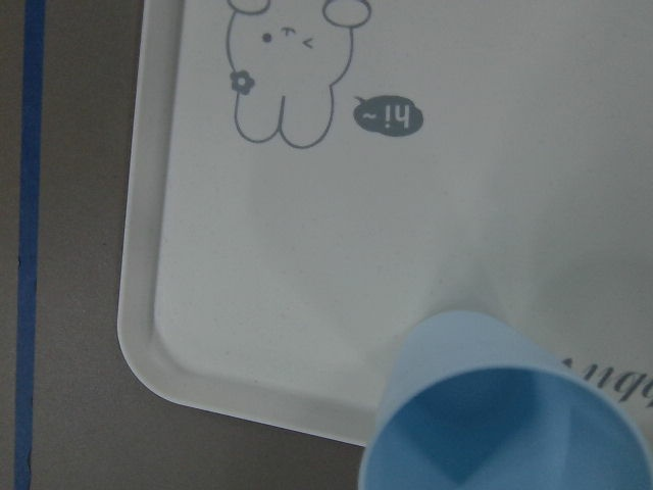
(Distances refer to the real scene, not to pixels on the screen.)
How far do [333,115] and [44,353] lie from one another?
18.3cm

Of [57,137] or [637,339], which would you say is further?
[57,137]

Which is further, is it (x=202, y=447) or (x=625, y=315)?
(x=202, y=447)

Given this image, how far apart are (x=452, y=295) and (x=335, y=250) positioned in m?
0.054

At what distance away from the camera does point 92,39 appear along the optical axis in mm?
206

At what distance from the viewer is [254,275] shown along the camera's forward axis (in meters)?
0.213

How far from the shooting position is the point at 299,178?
0.667 ft

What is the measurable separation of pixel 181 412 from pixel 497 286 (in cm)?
16.0

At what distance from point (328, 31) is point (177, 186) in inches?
3.63

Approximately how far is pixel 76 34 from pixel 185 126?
0.063 meters

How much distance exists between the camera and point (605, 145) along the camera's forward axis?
18.5cm

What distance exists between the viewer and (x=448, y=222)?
0.198 m

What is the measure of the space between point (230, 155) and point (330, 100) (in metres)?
0.049

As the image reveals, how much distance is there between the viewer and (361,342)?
0.212m

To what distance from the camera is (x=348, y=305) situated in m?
0.210

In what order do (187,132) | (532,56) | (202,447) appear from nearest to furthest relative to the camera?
(532,56), (187,132), (202,447)

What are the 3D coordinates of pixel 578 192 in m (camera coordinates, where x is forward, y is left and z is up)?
(0.190, -0.100, 0.022)

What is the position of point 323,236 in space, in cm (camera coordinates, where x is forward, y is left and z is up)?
(20.6, 0.1, 0.5)

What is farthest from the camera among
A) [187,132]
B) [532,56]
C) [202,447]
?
[202,447]

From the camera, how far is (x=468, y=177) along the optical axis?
19.4 centimetres

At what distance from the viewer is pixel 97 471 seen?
0.798 ft

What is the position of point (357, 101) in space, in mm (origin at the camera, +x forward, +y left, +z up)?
(195, -13, 60)
